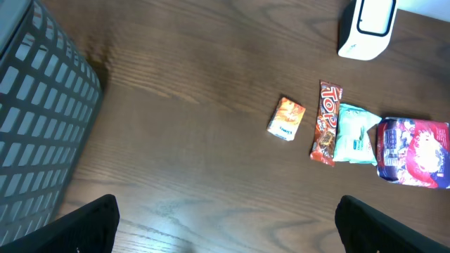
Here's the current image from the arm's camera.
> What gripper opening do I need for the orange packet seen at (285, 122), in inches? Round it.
Somewhere near 2 in.
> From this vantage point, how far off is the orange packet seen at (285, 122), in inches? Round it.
The depth is 18 in.
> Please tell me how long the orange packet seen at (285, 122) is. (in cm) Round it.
I'd put the orange packet seen at (285, 122) at 8 cm.
